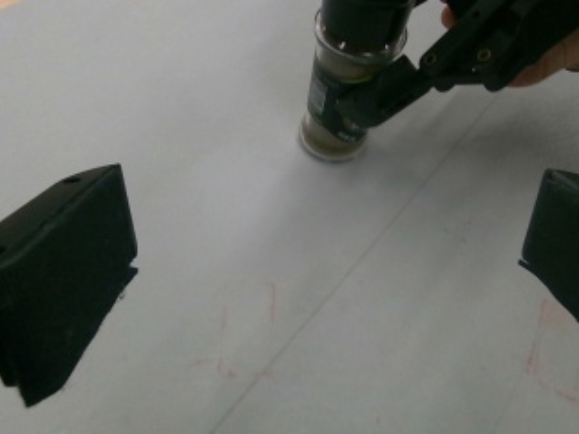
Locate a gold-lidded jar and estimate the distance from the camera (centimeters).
I don't see a gold-lidded jar.

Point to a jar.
(337, 113)

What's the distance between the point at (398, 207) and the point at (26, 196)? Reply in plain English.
Roughly 19.8 cm.

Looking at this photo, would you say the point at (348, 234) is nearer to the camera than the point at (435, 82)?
No

